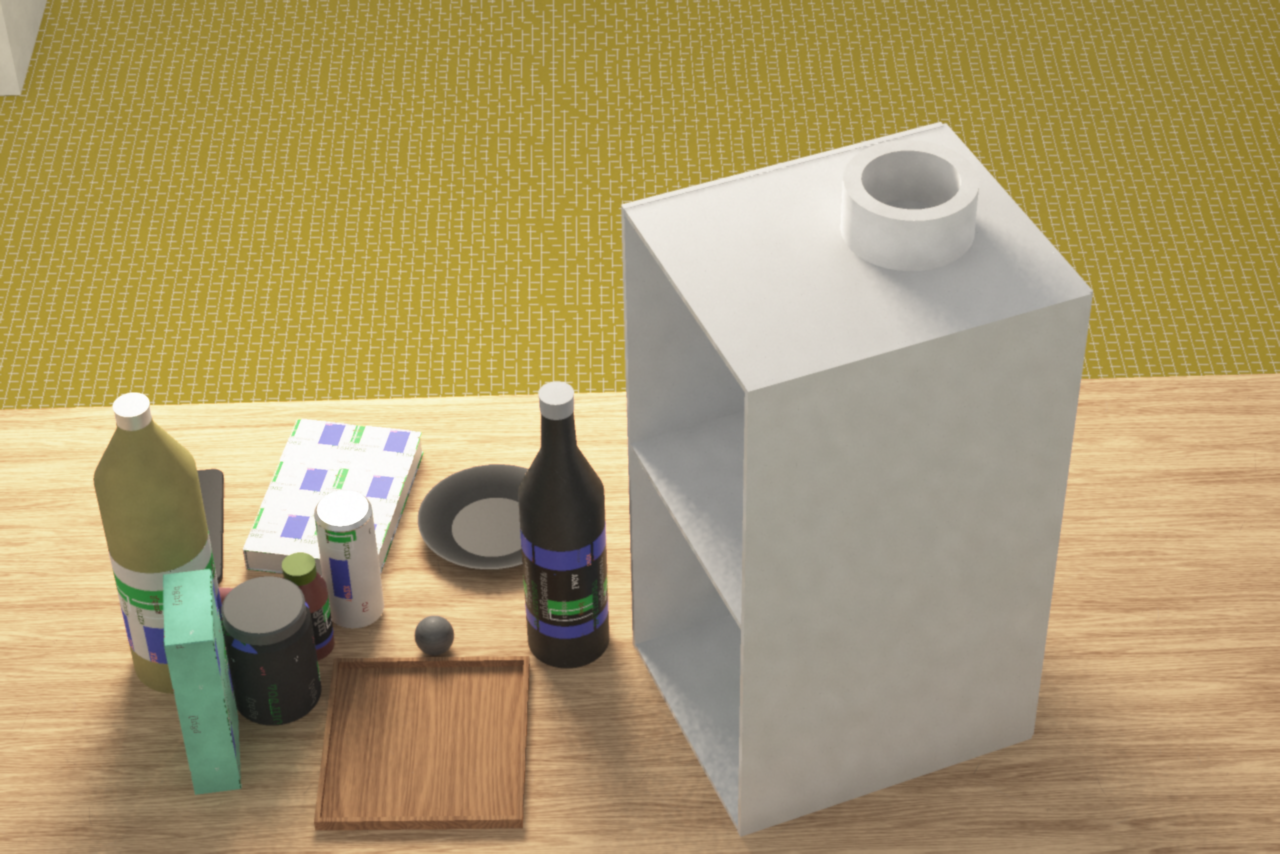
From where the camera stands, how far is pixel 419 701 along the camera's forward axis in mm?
2259

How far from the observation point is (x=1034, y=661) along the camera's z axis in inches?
84.56

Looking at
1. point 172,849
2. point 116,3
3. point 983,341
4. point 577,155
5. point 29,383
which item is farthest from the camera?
point 116,3

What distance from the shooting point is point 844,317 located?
1.87 metres

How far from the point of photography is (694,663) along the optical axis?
2284 millimetres

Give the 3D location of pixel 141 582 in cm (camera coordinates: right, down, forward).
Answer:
(-43.3, 13.5, 218.0)

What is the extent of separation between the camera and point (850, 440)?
1880 millimetres

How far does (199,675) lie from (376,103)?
2313mm

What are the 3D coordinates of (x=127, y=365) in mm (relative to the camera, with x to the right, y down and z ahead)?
(-770, -92, 3768)

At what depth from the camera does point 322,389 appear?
372.0 cm

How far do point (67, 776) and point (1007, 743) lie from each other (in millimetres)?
828

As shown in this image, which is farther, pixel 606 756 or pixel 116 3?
pixel 116 3

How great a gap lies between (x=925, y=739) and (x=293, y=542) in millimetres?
636

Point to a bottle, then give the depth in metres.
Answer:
[149,527], 2.135 metres

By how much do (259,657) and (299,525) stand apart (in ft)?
0.80

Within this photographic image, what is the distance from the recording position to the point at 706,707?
7.364 ft

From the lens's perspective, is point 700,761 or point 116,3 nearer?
point 700,761

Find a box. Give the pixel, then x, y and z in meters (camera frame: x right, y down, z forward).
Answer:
(201,681), at (-0.366, 0.212, 2.093)

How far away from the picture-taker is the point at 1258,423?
2.52 metres
